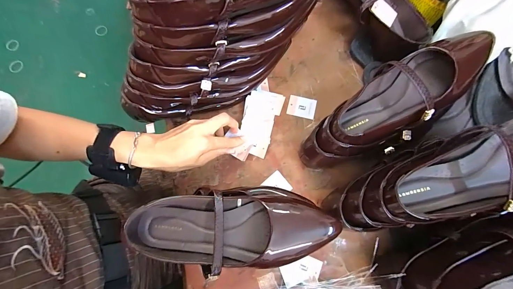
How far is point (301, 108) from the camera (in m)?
0.43
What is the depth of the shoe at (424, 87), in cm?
33.6
